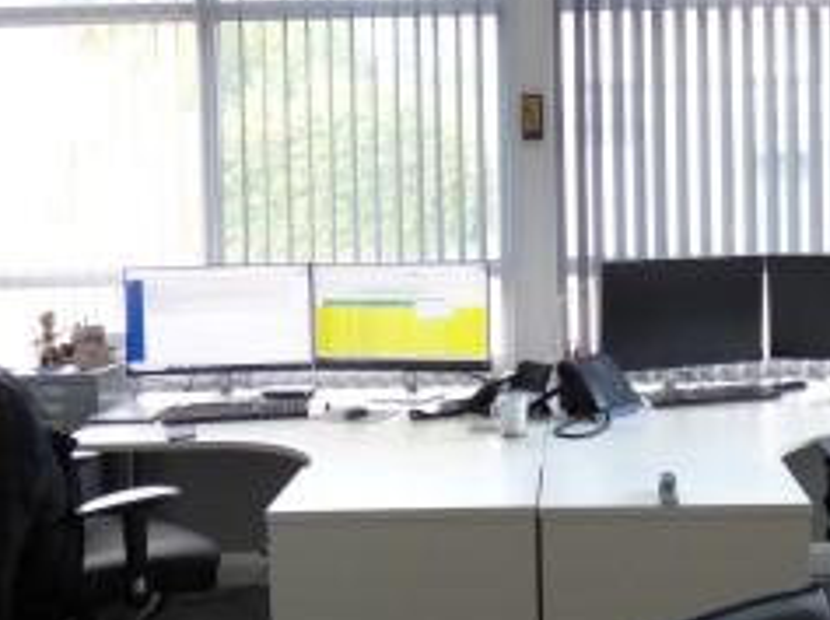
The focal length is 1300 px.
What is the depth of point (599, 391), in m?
3.743
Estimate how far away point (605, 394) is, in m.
3.743
